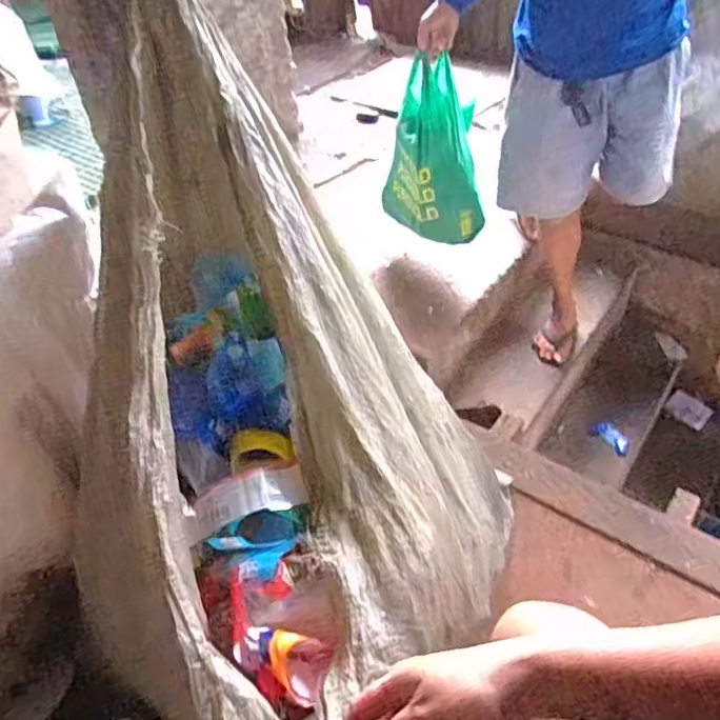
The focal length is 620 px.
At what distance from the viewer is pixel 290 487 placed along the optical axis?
2.076 ft

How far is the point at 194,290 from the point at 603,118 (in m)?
1.04

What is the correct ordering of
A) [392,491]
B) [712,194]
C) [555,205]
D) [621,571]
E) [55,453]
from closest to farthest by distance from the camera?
[392,491] → [55,453] → [621,571] → [555,205] → [712,194]

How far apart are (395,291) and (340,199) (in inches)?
29.65

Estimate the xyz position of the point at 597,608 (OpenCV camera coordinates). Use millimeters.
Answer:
(404, 424, 1061)

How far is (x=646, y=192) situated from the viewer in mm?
1538

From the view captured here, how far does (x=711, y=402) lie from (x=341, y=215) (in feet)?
4.79

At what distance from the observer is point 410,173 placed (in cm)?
158.4

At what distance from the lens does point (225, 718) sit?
18.40 inches

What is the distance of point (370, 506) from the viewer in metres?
0.61

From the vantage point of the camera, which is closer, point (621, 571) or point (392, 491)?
point (392, 491)

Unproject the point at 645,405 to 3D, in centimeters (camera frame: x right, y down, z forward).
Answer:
(101.5, 16.3, 221.2)

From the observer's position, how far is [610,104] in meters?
1.40

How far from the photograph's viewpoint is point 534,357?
5.730 feet

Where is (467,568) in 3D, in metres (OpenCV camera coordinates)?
(0.137, 0.266, 0.793)

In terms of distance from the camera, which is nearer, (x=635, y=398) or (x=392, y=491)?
(x=392, y=491)

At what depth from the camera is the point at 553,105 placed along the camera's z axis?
1.43 metres

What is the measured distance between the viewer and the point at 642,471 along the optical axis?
226.9 cm

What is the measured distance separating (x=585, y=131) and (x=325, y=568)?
49.37 inches

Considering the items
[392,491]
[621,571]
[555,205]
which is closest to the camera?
[392,491]

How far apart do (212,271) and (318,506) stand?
1.395 ft

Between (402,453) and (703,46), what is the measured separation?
1.60 metres

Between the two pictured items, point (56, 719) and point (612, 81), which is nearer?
point (56, 719)
